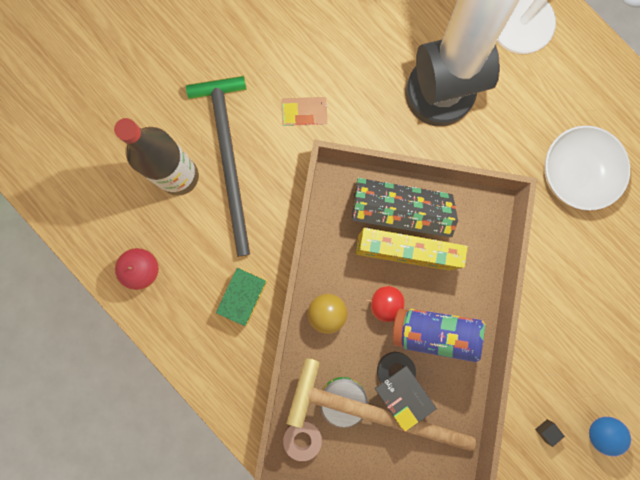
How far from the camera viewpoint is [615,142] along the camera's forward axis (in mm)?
1005

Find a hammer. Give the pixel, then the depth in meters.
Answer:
(362, 410), 0.926 meters

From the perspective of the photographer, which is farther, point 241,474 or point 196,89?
point 241,474

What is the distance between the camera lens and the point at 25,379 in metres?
1.794

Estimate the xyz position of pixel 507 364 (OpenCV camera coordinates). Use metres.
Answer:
(0.320, 0.212, 0.933)

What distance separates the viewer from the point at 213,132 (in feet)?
3.390

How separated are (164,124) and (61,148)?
196mm

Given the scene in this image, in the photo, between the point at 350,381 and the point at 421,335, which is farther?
the point at 350,381

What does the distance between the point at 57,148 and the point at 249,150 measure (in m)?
0.358

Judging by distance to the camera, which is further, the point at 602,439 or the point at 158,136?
the point at 602,439

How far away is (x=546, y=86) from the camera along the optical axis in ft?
3.466

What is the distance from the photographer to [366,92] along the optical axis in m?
1.047

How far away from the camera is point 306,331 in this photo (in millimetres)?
1001

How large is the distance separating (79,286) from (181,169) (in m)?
1.125

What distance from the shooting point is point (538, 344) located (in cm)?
101.2

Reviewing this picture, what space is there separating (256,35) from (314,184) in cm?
31.1

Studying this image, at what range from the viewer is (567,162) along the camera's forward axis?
1.040 meters

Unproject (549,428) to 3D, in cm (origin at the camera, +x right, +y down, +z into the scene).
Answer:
(40.7, 33.4, 96.9)
